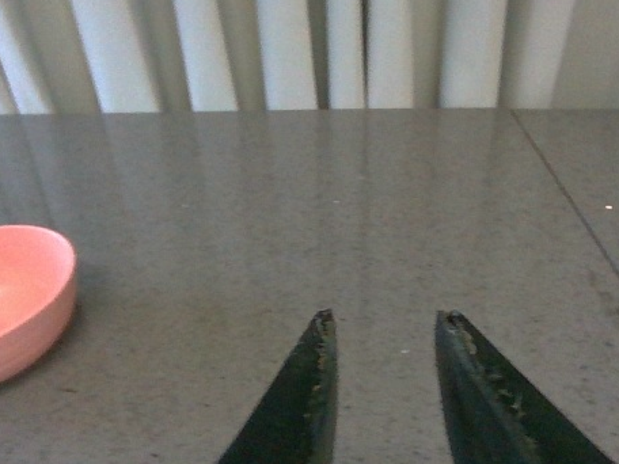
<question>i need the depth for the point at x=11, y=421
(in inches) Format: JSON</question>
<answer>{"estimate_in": 12.8}</answer>
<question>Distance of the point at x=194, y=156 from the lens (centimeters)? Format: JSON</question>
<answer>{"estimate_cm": 61.1}</answer>
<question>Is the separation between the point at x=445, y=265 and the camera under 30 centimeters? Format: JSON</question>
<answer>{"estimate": false}</answer>
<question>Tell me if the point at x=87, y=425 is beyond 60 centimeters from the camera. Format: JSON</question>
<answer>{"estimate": false}</answer>
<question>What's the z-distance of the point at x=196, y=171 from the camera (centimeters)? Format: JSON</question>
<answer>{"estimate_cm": 58.3}</answer>
